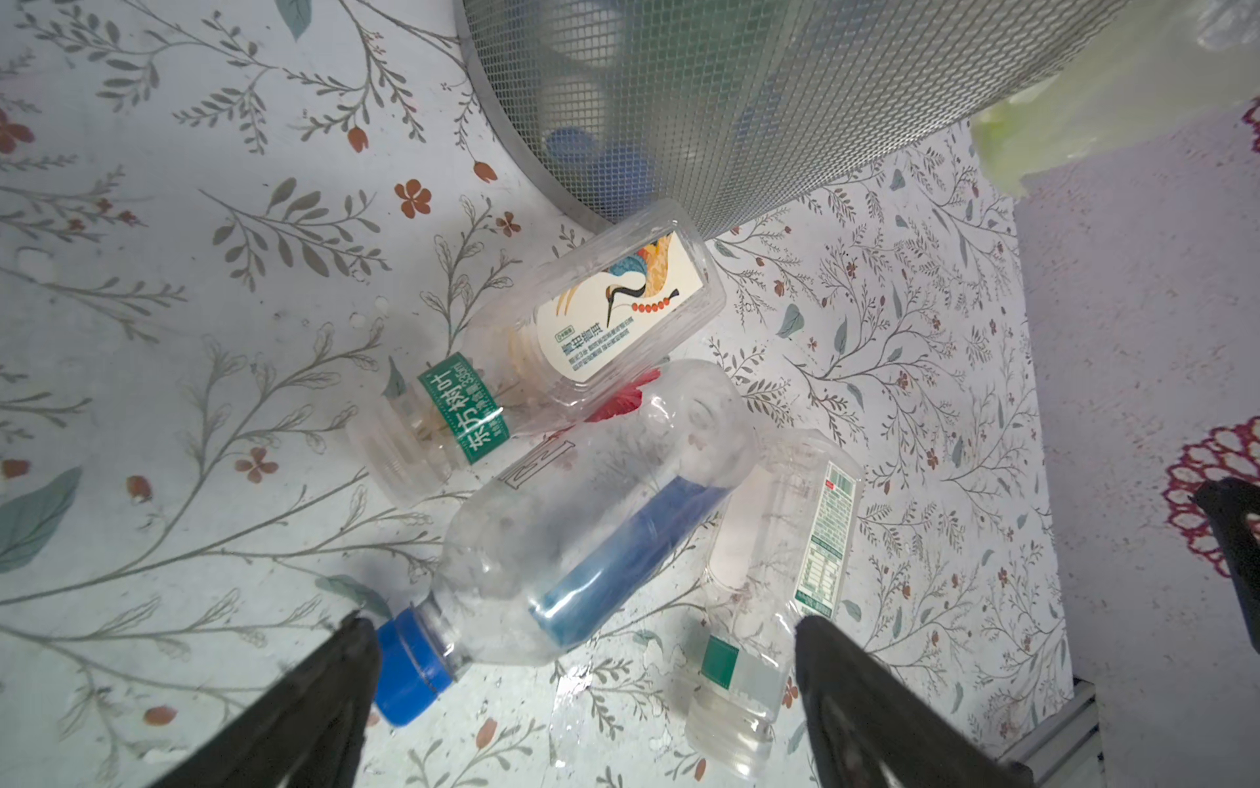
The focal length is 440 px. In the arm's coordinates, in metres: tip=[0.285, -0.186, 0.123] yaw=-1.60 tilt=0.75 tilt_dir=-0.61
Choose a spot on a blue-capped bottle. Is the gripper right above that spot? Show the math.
Blue-capped bottle: at (575, 523)
Where the gripper would land: (505, 579)
Gap right in the image ≈ 0.025 m
Gap up in the image ≈ 0.016 m
Image right, in the arm's axes = (cos(yaw), sin(yaw)) = (cos(-1.60), sin(-1.60)) = (-0.029, -1.000)
Image up, in the arm's axes = (-sin(yaw), cos(yaw)) = (1.000, -0.029)
Move = gap right × image right + gap up × image up = 0.025 × (-0.029, -1.000) + 0.016 × (1.000, -0.029) = (0.015, -0.025) m
Goal = tip + move = (0.285, -0.186) + (0.015, -0.025) = (0.300, -0.211) m
Distance to move = √(0.015² + (-0.025)²) = 0.029 m
Lined up (within 0.02 m)? 0.029 ≥ 0.02, so no
